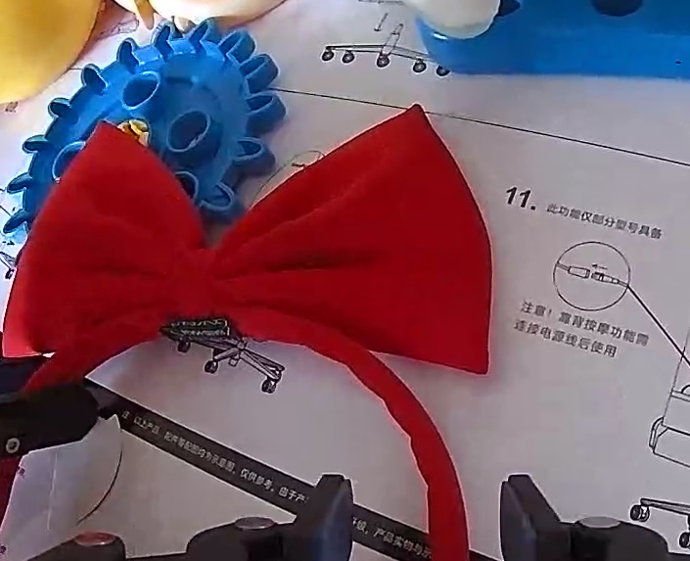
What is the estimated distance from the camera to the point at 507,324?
20.0cm

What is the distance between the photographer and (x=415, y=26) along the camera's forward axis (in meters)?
0.262

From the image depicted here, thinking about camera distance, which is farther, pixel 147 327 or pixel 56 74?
pixel 56 74

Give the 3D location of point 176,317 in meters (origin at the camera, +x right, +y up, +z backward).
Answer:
(-0.052, -0.011, -0.220)

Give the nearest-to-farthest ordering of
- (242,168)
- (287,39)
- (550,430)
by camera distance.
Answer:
(550,430), (242,168), (287,39)

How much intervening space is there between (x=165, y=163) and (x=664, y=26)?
0.586 feet

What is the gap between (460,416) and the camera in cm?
19.4

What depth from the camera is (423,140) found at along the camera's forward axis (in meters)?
0.221

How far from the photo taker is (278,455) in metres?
0.208

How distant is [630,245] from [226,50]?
17.4 centimetres

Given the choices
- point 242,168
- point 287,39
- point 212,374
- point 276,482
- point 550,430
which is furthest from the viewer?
point 287,39

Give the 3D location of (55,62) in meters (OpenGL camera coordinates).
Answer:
(-0.140, 0.104, -0.321)

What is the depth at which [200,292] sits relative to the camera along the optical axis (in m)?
0.216

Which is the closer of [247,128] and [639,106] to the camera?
[639,106]

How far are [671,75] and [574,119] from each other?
0.036 meters

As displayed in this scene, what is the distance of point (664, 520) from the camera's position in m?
0.162

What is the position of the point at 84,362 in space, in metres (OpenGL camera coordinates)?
(-0.083, -0.025, -0.222)

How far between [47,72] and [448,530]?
27.7 centimetres

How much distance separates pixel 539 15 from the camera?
219 mm

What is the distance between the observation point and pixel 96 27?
13.45 inches

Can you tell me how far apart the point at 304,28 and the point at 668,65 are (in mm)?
144

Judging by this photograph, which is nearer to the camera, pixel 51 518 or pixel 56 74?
pixel 51 518
